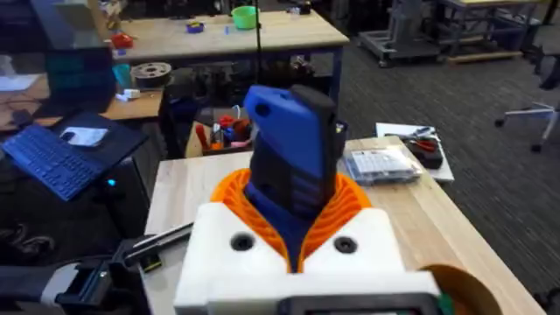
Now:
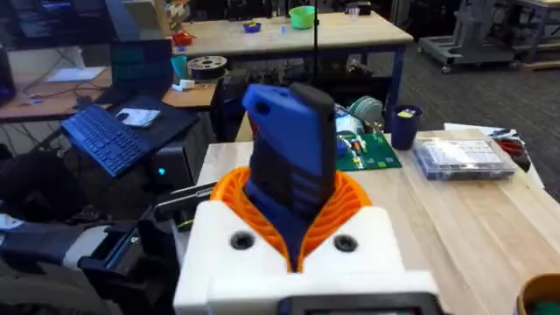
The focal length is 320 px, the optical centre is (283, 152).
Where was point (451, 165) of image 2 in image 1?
[371, 173]
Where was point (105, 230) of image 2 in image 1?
[75, 268]
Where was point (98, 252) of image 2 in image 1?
[72, 288]
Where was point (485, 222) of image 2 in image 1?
[396, 221]
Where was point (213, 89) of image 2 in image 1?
[159, 98]
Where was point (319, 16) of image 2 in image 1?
[261, 17]
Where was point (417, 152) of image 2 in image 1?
[346, 161]
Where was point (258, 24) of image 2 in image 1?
[201, 25]
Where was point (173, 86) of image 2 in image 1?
[117, 95]
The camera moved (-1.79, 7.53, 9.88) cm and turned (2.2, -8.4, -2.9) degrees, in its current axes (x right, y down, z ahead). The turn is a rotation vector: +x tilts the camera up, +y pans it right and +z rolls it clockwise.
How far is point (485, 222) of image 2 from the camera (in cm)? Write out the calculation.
Same point in image 1: (396, 221)
Lens distortion: small
With the camera's turn undone = (396, 221) rotated by (-2.2, 8.4, 2.9) degrees = (449, 246)
Parallax in x = 449 − 485 = -36 px
Pixels from centre = 449 − 283 = 166 px
Depth = (focal length × move right − pixels from centre × move ahead) / parallax = (320 × (-1.79) − 166 × 9.88) / (-36) = (-572.8 − 1640.08) / (-36) = -2212.88 / (-36) = 61.5 cm
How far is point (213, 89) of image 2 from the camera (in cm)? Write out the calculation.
Same point in image 1: (159, 98)
Lens distortion: small
With the camera's turn undone = (159, 98) rotated by (-2.2, 8.4, 2.9) degrees = (213, 108)
Parallax in y = 108 − 89 = 19 px
Pixels from centre = 108 − 152 = -44 px
Depth = (focal length × move down − pixels from centre × move ahead) / parallax = (320 × 7.53 − (-44) × 9.88) / 19 = (2409.6 − (-434.72)) / 19 = 2844.32 / 19 = 149.7 cm
